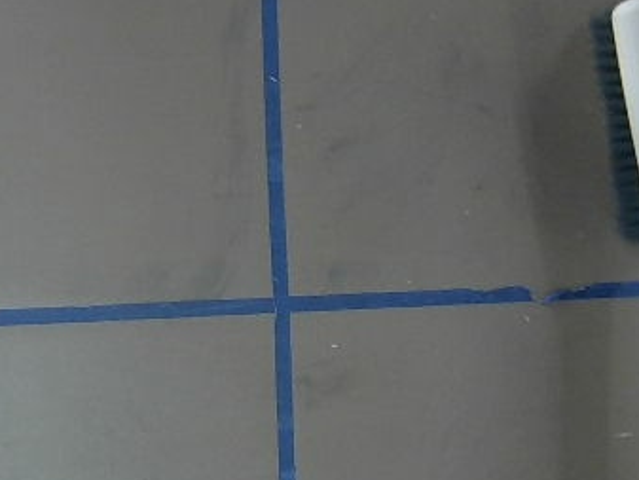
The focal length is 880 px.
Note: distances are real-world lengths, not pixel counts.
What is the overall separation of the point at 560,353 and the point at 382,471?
0.132 metres

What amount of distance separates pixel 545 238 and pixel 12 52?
1.133 feet

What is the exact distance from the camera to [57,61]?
51.6 centimetres

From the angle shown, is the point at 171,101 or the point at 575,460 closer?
the point at 171,101

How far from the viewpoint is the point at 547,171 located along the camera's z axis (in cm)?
55.6

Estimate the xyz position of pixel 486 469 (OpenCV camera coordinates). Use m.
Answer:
(0.101, 0.141, 0.554)

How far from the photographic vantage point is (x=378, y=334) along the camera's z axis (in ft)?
1.785

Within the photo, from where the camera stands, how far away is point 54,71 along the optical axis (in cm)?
51.6

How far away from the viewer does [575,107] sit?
557 mm

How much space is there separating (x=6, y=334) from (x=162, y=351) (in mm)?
94

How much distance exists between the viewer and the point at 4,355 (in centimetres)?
51.5

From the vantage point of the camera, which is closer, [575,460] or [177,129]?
[177,129]

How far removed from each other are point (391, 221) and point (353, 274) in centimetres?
4.0

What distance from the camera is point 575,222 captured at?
0.559 metres

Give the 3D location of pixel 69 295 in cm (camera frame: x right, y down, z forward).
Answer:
(-15.1, 3.3, 52.0)

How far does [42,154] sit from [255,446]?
219 millimetres

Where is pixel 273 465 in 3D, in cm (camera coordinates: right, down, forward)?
(-2.8, 13.7, 53.7)

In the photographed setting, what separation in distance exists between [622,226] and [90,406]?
345 mm

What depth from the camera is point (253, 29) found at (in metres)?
0.531

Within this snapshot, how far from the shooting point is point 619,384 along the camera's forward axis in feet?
1.850
